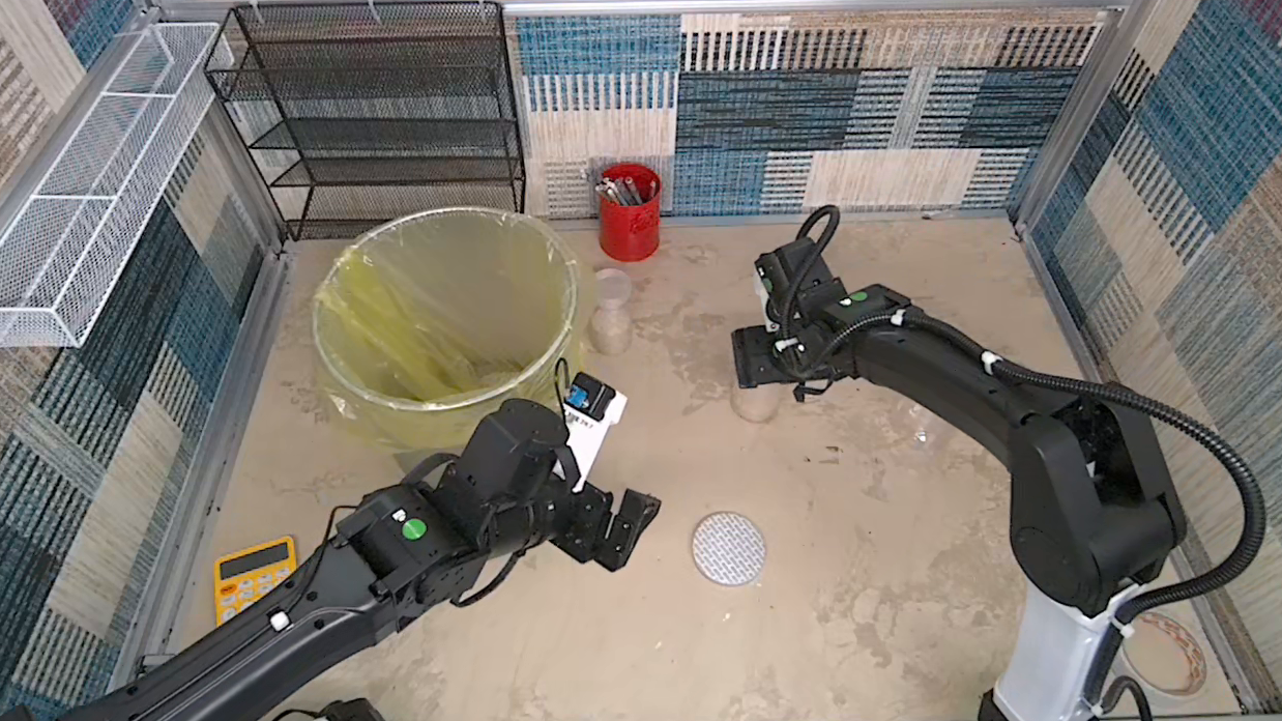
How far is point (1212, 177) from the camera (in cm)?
88.1
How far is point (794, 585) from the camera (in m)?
0.876
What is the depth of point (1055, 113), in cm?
112.9
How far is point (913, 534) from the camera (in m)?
0.919
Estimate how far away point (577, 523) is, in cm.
66.1
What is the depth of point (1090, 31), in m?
1.028
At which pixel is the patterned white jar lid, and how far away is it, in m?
(728, 548), 0.893 m
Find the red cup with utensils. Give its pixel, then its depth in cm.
(629, 194), 105.8 cm
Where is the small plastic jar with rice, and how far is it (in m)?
(609, 328), 1.042 m
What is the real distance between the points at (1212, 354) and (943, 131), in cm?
45.6
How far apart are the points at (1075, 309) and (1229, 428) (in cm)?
31.5
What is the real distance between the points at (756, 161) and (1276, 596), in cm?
79.9
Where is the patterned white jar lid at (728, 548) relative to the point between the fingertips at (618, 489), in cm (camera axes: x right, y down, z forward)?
12.4, 10.0, 13.5
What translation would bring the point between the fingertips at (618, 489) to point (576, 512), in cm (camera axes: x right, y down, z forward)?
-3.5, -0.5, -9.9
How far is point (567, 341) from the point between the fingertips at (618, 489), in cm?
15.1
